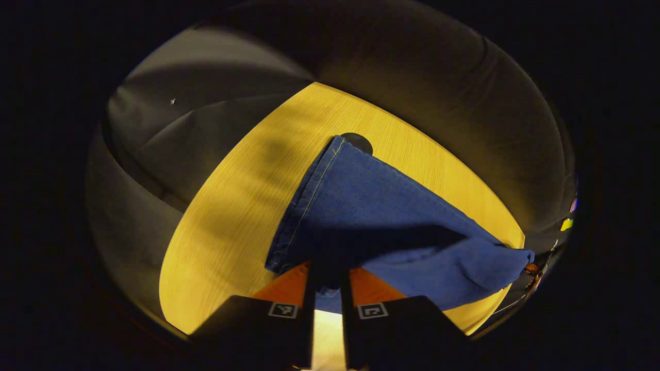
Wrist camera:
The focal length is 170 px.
<question>Compare the point at x=244, y=255 with the point at x=417, y=159: which one is closer to the camera?</question>
<answer>the point at x=244, y=255</answer>
<question>What's the range from the camera to the yellow wooden table at x=227, y=206 in centimetres?</question>
<answer>15.6 centimetres</answer>
<question>What depth would a depth sensor at the camera report for the point at x=333, y=295 in centimetres?</question>
<answer>13.2 centimetres</answer>
<question>how far the yellow wooden table at x=227, y=206 from the point at x=417, y=159
(in centimetres)</question>
<answer>27.3 centimetres</answer>
<question>Tell me the distance between the point at x=342, y=189 and the point at x=401, y=273. (in centimetres)</question>
<answer>13.4 centimetres</answer>
